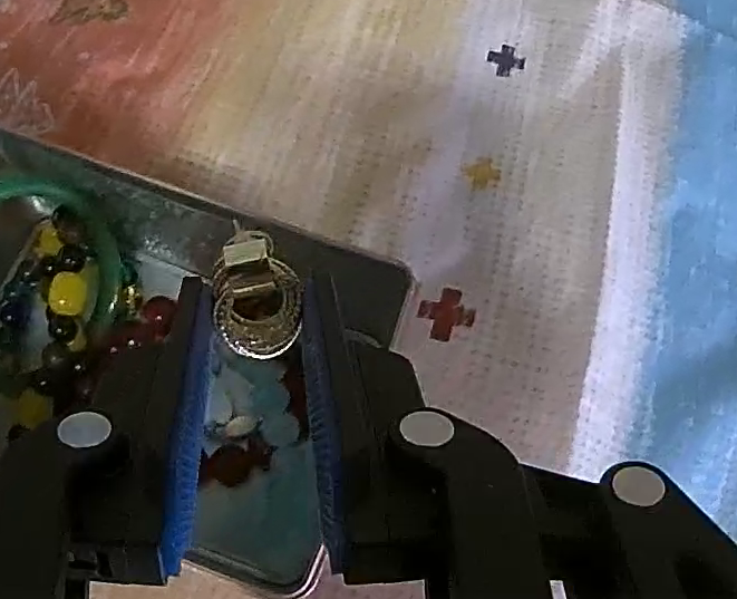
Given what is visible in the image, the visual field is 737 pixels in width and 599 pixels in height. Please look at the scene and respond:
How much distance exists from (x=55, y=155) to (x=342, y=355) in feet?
0.422

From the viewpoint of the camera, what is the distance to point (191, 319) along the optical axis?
109mm

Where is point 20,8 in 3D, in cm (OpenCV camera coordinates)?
(-15.8, -12.8, 26.2)

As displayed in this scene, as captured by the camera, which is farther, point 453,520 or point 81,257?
point 81,257

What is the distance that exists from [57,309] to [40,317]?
0.021 m

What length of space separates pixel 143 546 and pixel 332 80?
23.0 cm

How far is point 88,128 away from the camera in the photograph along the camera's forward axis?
25.2 centimetres

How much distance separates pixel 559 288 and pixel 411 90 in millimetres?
100

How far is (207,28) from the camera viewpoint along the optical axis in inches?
10.74

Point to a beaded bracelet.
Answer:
(58,300)

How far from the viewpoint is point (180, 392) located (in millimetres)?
92

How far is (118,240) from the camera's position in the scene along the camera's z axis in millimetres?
224

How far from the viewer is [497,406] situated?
22.9 cm

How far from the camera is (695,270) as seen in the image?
0.256 meters

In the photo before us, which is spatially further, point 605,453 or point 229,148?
point 229,148

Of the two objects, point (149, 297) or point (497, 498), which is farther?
point (149, 297)

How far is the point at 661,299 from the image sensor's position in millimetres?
251

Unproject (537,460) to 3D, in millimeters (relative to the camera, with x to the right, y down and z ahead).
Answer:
(56, 54, 218)

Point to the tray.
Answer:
[359,272]
